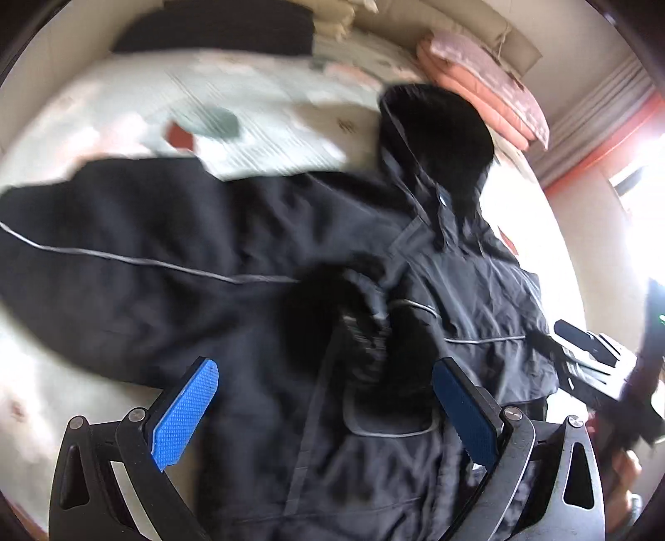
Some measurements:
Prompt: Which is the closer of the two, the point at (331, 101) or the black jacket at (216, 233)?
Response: The black jacket at (216, 233).

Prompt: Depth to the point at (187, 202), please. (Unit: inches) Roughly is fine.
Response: 7 inches.

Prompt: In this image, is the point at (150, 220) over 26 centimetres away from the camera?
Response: No.

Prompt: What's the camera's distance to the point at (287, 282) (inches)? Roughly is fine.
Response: 8 inches.

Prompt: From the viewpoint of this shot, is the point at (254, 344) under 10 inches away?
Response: Yes.

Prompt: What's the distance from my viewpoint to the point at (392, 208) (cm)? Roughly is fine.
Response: 29 centimetres.

